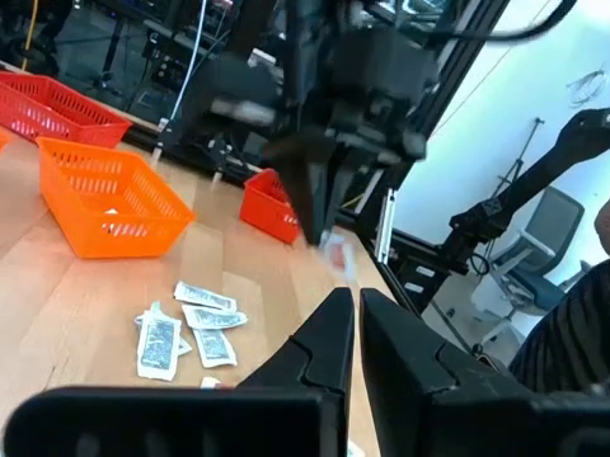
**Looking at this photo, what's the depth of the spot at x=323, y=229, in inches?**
I'd estimate 10.7 in.

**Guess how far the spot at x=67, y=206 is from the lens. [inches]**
I'd estimate 15.1 in.

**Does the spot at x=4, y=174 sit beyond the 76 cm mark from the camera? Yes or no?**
no

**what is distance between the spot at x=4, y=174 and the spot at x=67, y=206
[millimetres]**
About 130 mm.

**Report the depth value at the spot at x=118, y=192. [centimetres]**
49.5 cm or so.

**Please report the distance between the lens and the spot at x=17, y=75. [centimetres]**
57.5 cm from the camera.

